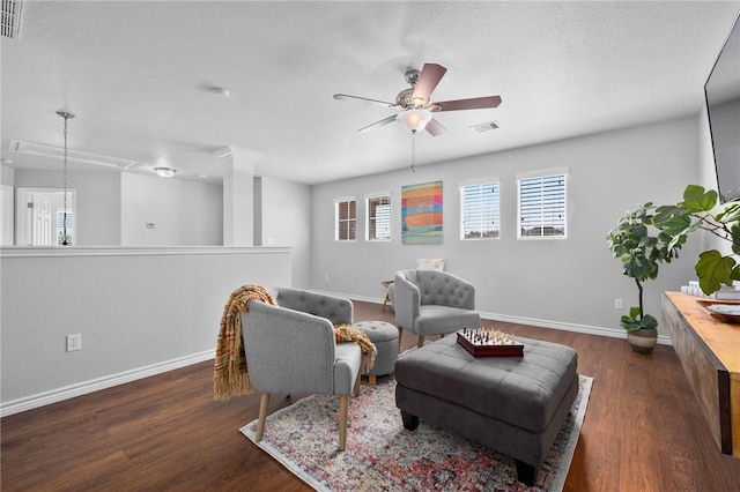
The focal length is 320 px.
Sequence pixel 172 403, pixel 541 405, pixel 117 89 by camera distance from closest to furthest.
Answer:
pixel 541 405 < pixel 172 403 < pixel 117 89

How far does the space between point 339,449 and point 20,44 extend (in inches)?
133

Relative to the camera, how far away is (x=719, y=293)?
1.71 m

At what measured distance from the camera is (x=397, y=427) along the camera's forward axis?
6.46 ft

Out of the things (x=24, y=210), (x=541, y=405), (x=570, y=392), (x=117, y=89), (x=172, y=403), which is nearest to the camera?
(x=541, y=405)

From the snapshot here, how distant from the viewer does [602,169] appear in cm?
397

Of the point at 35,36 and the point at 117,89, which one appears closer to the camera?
the point at 35,36

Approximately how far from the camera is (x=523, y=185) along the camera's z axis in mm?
4602

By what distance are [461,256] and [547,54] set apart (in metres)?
3.24

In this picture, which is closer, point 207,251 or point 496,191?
point 207,251

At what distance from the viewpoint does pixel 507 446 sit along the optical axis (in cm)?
153

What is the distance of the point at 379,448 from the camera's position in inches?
69.7

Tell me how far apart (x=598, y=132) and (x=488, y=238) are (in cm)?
189

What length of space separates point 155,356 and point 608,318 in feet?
16.3

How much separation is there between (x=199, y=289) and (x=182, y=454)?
177cm

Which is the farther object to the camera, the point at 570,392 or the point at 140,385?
the point at 140,385

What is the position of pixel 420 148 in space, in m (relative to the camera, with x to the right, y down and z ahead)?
(0.73, -1.42, 4.68)

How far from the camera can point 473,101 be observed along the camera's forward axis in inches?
92.9

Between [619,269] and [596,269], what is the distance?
0.23 meters

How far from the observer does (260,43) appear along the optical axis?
2.25 metres

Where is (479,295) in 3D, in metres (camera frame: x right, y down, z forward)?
(1.70, 0.77, 5.02)

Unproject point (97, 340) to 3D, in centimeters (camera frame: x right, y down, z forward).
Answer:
(-217, 75, 257)

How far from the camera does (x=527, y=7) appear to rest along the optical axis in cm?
190
